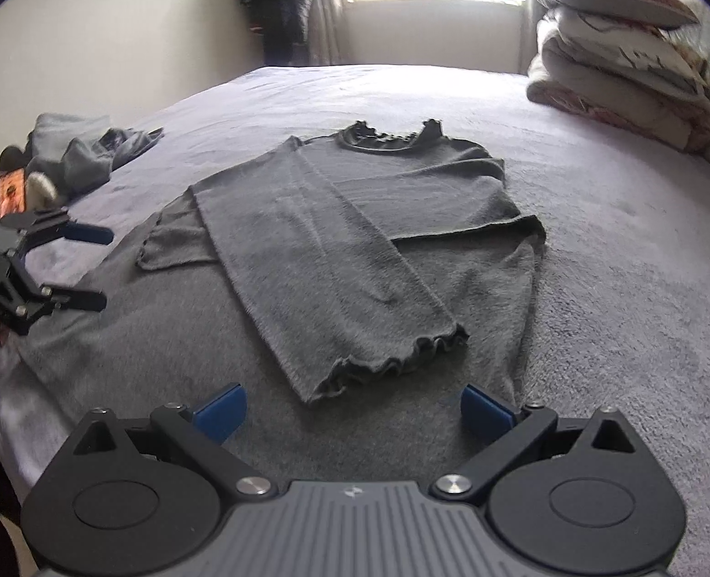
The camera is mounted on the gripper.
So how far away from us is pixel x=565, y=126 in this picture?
515mm

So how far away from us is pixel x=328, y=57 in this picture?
2187mm

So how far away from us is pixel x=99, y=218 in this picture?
377mm

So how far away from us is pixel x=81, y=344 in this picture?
192mm

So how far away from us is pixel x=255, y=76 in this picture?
1431mm

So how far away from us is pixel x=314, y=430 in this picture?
144mm

